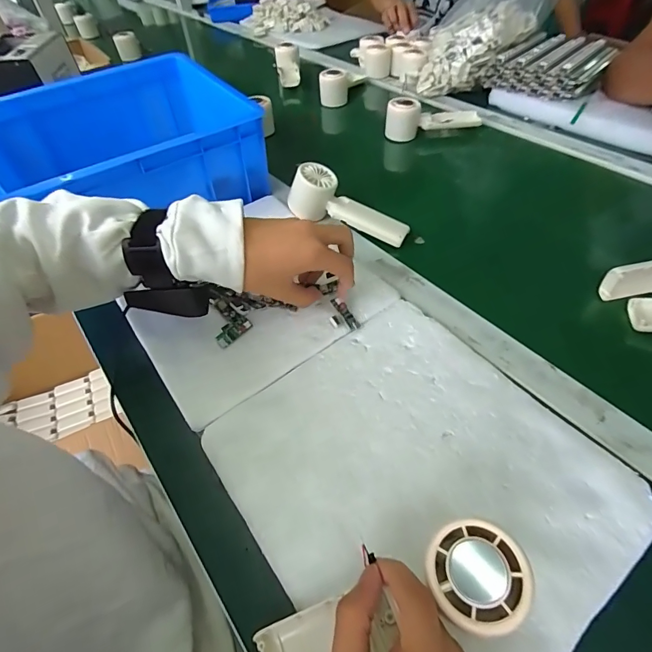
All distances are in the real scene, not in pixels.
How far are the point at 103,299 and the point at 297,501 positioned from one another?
0.25 meters

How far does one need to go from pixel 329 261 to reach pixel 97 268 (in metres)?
0.19

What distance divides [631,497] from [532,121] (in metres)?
0.66

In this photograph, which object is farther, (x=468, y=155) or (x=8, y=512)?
(x=468, y=155)

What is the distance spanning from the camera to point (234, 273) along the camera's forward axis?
32.3cm

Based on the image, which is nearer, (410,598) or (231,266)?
(410,598)

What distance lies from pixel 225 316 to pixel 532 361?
12.07 inches

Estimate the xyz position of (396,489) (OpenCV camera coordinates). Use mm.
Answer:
(53, 124, 295)

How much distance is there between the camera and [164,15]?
1.50m

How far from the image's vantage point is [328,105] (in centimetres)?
79.3

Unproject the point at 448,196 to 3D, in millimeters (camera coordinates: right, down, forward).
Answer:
(300, -318, 952)

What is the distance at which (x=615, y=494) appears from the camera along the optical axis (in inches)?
11.17

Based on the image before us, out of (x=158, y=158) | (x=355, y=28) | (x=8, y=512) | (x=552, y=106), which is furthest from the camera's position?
(x=355, y=28)

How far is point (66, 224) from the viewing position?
29.7 centimetres

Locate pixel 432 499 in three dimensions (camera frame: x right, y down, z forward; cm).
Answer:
(7.9, 12.8, 28.9)

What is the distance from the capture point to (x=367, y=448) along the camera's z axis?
1.041 ft

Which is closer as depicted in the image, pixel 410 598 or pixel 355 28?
pixel 410 598

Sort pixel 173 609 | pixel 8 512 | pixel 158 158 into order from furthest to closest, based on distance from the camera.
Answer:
pixel 158 158 → pixel 173 609 → pixel 8 512

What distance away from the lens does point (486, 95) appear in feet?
2.44

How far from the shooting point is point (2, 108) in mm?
508

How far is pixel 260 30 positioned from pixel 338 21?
0.755ft

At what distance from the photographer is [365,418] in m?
0.33

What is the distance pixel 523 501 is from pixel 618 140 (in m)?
0.64
